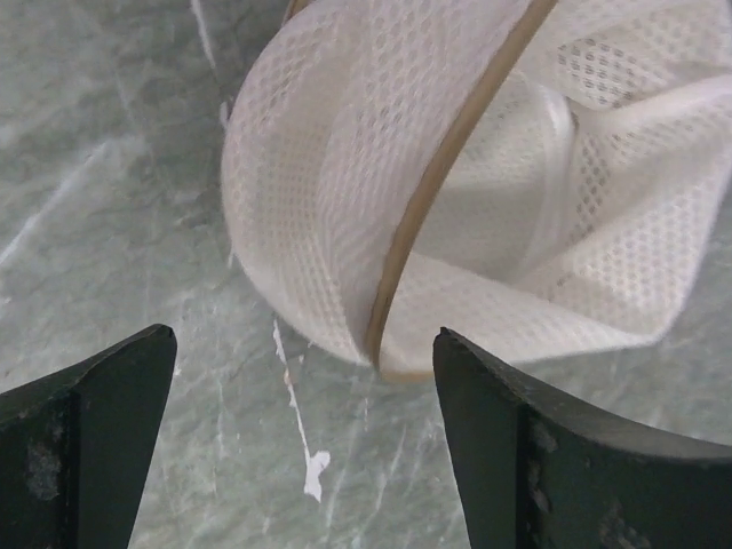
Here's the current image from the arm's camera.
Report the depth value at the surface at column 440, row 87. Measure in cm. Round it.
13 centimetres
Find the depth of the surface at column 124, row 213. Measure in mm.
194 millimetres
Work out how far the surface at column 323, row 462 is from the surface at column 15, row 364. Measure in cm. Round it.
16 centimetres
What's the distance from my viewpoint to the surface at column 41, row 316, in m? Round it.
0.20 metres
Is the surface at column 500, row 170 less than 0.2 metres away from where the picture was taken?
Nope
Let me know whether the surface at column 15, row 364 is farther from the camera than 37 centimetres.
Nope
